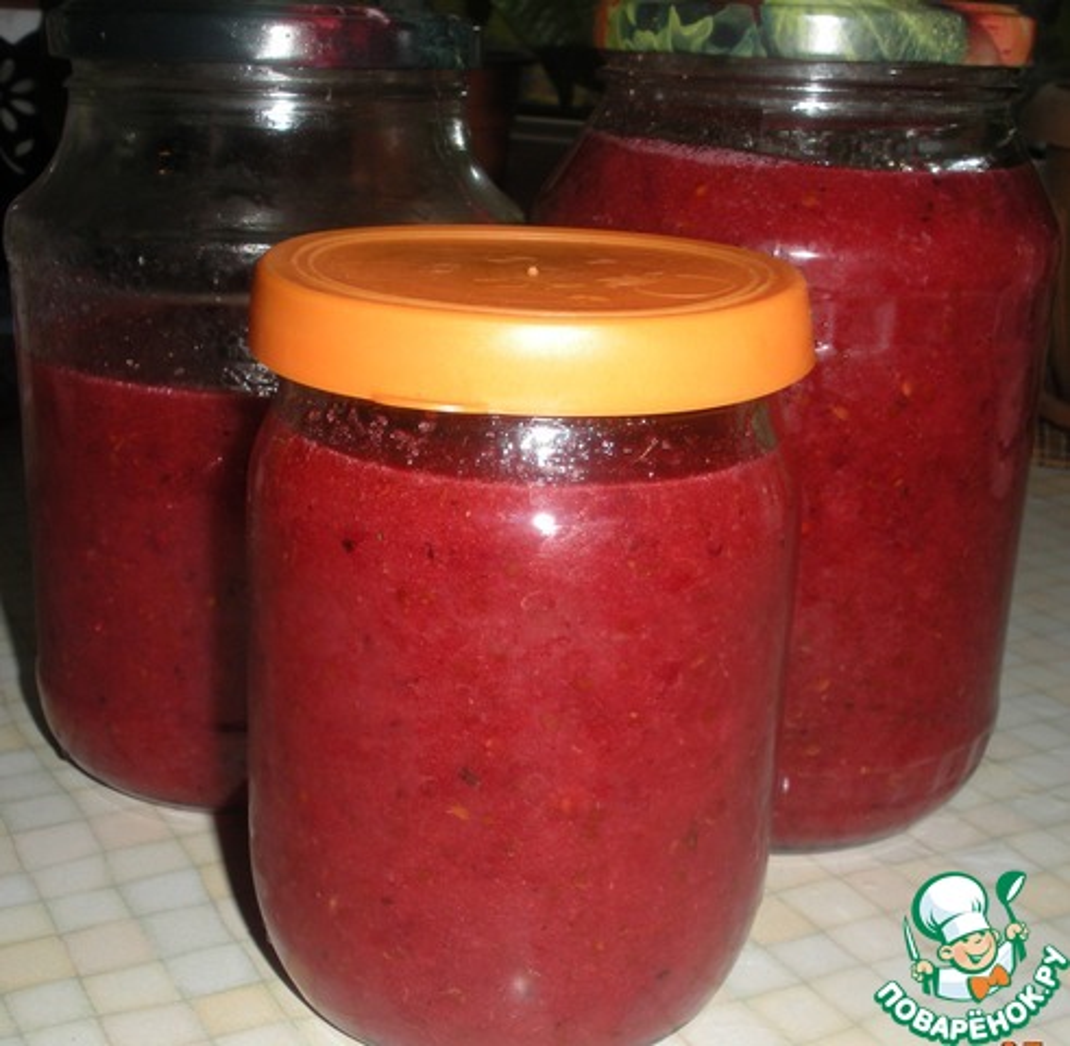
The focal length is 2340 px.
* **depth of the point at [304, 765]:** 41.9 cm
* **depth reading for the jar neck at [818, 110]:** 45.7 cm
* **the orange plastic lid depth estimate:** 38.1 cm
